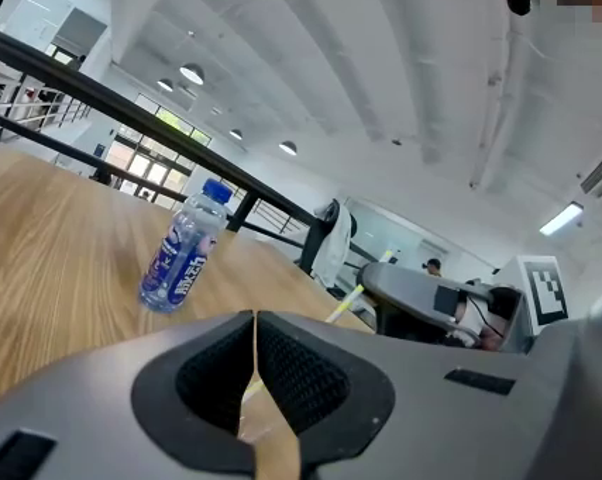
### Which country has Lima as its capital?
Lima is the capital of Peru.

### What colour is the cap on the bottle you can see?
The bottle's cap is blue.

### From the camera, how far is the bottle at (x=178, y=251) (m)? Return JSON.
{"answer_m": 0.24}

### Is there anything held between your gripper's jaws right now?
No, I don't see anything held between my gripper's jaws.

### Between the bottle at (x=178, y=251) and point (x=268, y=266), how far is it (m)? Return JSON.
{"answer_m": 0.57}

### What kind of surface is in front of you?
It's a tabletop with a light brown wood-grain finish.

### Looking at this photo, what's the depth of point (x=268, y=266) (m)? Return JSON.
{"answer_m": 0.81}

